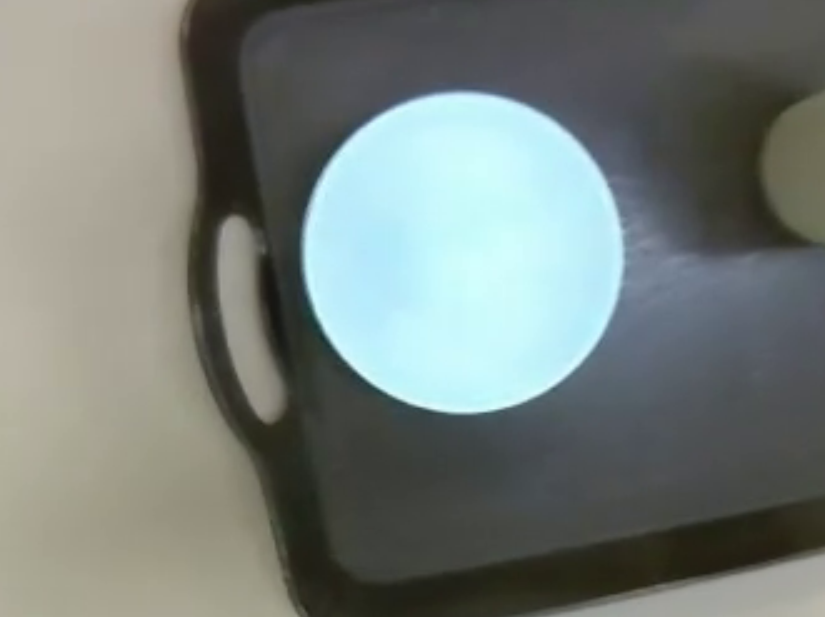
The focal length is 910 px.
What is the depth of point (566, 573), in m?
0.394
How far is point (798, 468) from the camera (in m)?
0.405
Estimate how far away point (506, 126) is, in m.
0.313
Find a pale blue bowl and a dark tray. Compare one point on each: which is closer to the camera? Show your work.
Pale blue bowl: at (461, 226), depth ~ 33.3 cm
Dark tray: at (783, 400), depth ~ 39.7 cm
Depths: 33.3 < 39.7
Closer to the camera: pale blue bowl
